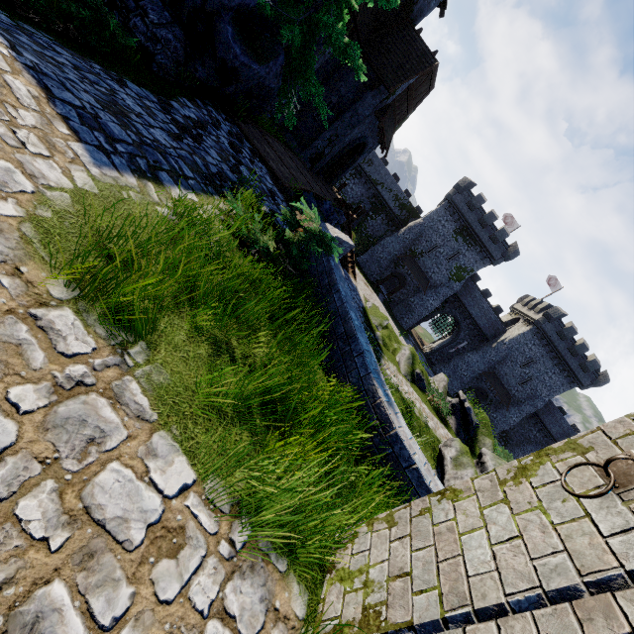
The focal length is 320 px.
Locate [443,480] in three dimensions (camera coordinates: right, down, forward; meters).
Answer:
(4.31, 5.59, 10.81)

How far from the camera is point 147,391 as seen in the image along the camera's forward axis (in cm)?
225

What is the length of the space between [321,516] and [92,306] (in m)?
2.47

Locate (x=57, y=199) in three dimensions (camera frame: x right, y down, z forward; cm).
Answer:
(-212, -96, 259)

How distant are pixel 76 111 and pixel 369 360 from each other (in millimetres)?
4675

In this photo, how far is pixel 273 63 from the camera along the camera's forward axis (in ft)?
29.5

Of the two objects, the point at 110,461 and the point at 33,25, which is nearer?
the point at 110,461

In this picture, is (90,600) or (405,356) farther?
(405,356)

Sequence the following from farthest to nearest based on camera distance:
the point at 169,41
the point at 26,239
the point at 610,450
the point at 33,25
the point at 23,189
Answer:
the point at 169,41 → the point at 33,25 → the point at 23,189 → the point at 26,239 → the point at 610,450

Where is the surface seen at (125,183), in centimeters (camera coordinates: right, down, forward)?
(-211, -147, 349)

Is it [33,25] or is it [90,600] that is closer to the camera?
[90,600]

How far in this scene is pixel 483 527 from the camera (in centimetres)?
207

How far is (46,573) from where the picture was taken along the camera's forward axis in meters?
1.38

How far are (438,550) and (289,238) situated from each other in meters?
4.42

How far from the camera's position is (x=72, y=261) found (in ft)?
7.32

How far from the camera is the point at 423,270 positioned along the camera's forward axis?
43.2m

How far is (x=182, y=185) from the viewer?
4.59m

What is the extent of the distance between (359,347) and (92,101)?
15.8ft

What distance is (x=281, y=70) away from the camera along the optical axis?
9.55 metres

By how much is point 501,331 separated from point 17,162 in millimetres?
51223

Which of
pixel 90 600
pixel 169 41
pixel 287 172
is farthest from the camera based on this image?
pixel 287 172

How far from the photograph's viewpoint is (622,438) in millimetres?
2004

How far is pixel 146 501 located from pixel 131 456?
28 cm
